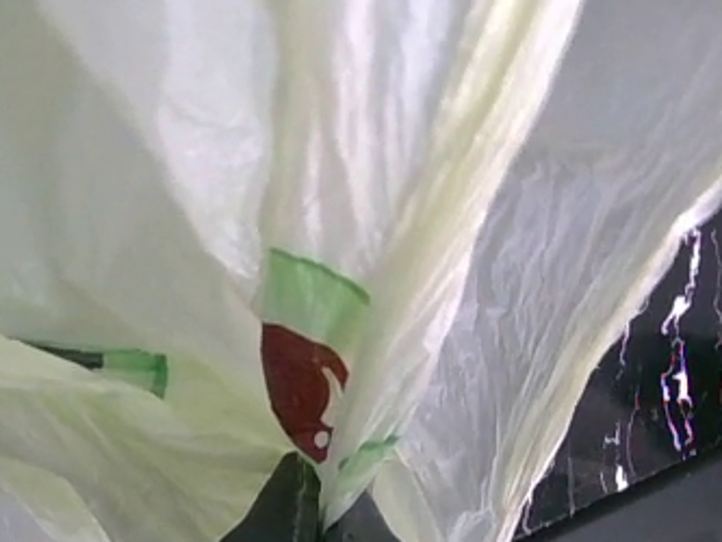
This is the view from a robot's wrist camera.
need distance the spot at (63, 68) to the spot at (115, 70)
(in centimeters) They're about 1.5 cm apart.
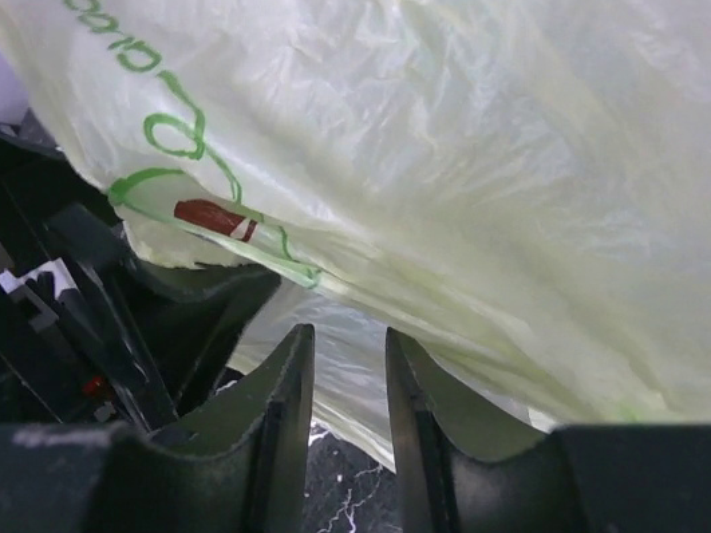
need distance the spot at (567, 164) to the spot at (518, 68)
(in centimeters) They're about 3.4 cm apart.
